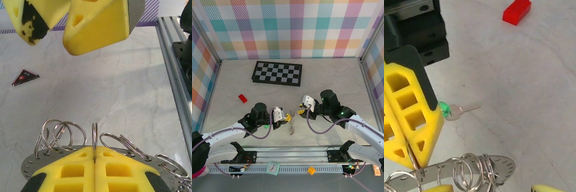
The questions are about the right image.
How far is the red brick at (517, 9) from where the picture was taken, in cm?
47.5 cm.
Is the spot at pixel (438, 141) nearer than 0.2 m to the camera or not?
No.
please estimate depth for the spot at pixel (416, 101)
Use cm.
14.6 cm.
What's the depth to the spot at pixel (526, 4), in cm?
48.5 cm.
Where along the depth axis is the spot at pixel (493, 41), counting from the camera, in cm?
44.6 cm.
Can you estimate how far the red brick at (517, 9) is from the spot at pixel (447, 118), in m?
0.265 m.
